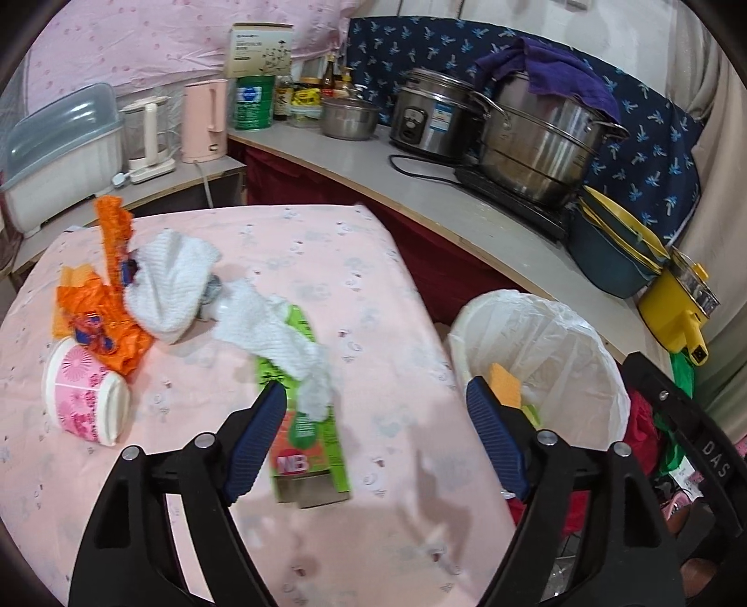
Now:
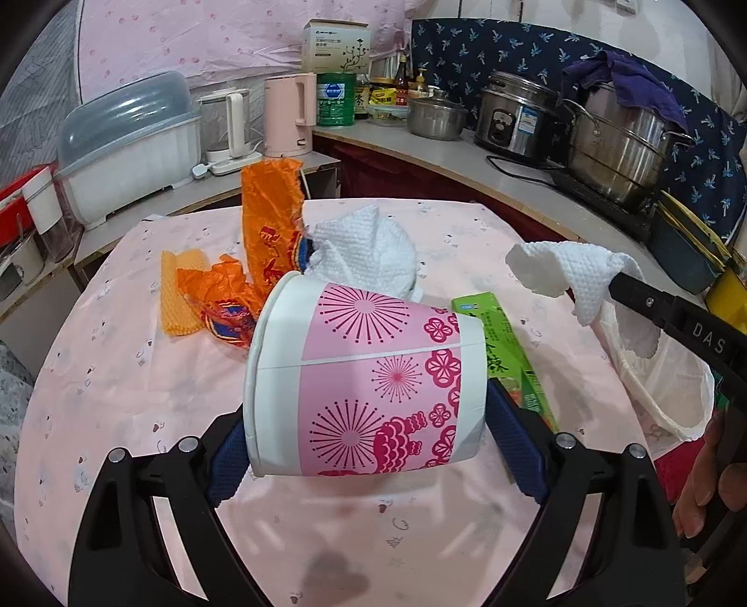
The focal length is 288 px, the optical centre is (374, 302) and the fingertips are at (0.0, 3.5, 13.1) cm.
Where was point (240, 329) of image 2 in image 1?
[95, 336]
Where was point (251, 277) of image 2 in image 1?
[111, 291]
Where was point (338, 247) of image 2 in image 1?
[147, 268]
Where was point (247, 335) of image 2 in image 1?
[98, 341]
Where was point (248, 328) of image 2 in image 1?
[101, 336]
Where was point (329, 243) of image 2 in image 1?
[143, 264]
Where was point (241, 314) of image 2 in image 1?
[99, 323]
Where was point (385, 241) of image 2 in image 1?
[184, 260]
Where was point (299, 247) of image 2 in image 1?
[122, 269]
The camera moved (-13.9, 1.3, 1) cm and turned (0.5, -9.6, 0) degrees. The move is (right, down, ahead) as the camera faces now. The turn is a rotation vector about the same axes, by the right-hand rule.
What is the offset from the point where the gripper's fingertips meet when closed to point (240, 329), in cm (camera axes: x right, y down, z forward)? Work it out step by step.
In image 1: (95, 336)
Lens distortion: too large to triangulate
Estimated depth ~ 22.0 cm
Right of the camera ~ -11.1 cm
Down from the camera ~ 2.2 cm
Offset = (right, down, depth) - fingertips = (-11.1, 2.2, 22.0) - (0.0, 3.5, 13.1) = (-11.1, -1.3, 8.9) cm
Would closing now pinch that exact spot? no
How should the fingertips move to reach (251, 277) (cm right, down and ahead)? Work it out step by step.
In image 1: (111, 291)
Lens distortion: too large to triangulate
Estimated depth ~ 26.1 cm
Right of the camera ~ -12.0 cm
Down from the camera ~ -2.5 cm
Offset = (right, down, depth) - fingertips = (-12.0, -2.5, 26.1) - (0.0, 3.5, 13.1) = (-12.0, -6.0, 13.0) cm
Would closing now pinch that exact spot? no
